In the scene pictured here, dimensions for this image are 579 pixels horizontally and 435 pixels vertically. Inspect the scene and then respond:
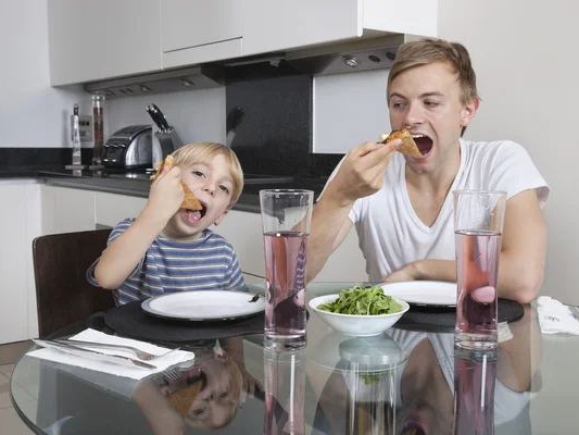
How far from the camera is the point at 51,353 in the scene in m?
0.95

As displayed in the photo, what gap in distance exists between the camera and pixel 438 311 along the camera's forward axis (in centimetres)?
115

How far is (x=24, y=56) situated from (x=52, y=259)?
2916 mm

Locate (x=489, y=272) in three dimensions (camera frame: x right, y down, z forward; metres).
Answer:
(0.27, 0.07, 0.91)

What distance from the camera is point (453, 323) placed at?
108 centimetres

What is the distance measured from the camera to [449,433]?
68 centimetres

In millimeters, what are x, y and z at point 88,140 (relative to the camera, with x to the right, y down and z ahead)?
(-1314, -501, 4480)

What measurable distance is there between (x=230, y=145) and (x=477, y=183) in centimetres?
188

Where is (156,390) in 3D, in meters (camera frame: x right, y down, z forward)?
(-0.16, 0.20, 0.81)

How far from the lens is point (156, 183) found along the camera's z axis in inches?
54.8

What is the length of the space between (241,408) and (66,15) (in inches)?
146

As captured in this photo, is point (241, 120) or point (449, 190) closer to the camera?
point (449, 190)

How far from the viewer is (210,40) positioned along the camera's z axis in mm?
2789

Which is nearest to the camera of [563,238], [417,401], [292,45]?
[417,401]

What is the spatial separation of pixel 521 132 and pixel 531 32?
29 cm

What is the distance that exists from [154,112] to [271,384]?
2876mm

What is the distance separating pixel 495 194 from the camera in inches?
35.9

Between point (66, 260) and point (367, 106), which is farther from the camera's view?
point (367, 106)

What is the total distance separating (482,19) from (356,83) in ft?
2.22

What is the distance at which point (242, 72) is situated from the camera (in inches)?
127

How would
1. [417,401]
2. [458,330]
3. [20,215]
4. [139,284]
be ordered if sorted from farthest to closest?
[20,215], [139,284], [458,330], [417,401]

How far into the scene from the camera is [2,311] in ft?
11.6

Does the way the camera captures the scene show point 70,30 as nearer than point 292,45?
No
